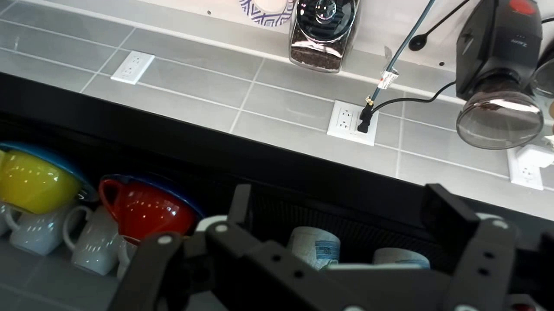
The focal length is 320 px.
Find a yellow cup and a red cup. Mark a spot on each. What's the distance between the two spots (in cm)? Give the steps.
Yellow cup: at (39, 187), depth ≈ 38.0 cm
Red cup: at (147, 211), depth ≈ 35.3 cm
Offset across the image ≈ 14.2 cm
Depth offset = 38.0 - 35.3 = 2.7 cm
Total distance = √(offset across the image² + depth offset²) = √(14.2² + 2.7²) = 14.5 cm
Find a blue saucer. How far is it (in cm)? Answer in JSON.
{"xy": [87, 195], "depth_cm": 45.0}
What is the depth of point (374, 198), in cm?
30.8
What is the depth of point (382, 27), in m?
0.783
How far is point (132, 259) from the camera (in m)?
0.098
